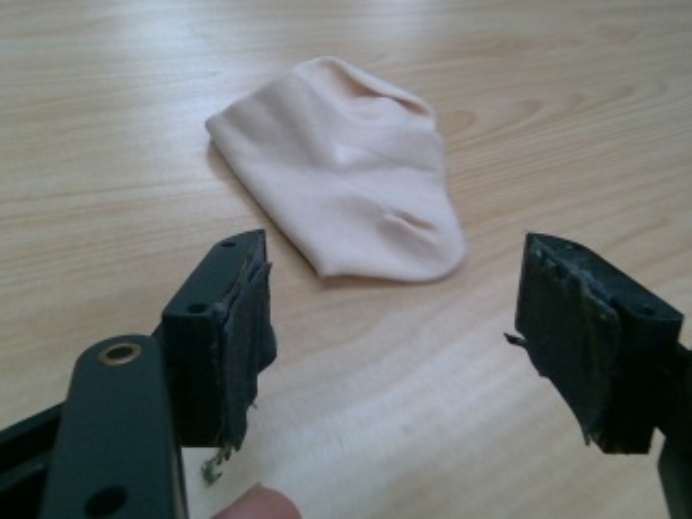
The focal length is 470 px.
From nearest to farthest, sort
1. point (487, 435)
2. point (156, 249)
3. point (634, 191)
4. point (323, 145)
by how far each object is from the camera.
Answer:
point (487, 435)
point (156, 249)
point (323, 145)
point (634, 191)

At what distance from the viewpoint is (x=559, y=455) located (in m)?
0.14

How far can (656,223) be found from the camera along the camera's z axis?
213 millimetres

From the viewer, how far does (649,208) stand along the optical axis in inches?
8.63

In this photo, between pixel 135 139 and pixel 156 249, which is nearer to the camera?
pixel 156 249

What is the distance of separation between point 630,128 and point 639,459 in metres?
0.20

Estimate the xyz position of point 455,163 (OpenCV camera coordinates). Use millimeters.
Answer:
(50, -44, 215)

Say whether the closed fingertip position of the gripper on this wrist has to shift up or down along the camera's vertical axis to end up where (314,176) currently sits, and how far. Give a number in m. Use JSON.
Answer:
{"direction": "up", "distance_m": 0.039}

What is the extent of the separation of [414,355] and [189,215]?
3.67 inches

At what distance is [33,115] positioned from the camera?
0.618 feet

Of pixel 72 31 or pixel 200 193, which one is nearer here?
pixel 200 193

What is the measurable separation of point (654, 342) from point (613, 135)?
227mm

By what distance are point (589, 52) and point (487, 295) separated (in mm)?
249

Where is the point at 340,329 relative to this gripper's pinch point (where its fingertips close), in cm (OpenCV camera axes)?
(-1.2, 1.5, 3.6)

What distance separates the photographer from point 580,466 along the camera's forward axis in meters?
0.13

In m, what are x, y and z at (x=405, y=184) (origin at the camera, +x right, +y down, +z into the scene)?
(0.023, -0.029, 0.185)

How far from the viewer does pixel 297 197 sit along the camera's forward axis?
17.1cm

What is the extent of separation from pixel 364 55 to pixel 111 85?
0.439 feet

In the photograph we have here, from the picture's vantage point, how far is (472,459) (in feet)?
0.43

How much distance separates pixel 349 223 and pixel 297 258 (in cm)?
2.2

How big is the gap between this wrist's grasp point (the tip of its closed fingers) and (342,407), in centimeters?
4.2

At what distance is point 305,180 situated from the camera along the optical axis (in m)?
0.18

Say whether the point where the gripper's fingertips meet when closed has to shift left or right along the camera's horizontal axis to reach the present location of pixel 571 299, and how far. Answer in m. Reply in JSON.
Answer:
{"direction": "right", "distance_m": 0.031}

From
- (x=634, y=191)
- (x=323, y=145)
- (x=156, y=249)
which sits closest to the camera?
(x=156, y=249)

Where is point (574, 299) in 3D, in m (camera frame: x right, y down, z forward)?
(0.041, 0.007, 0.084)

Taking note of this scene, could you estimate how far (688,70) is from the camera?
0.34m
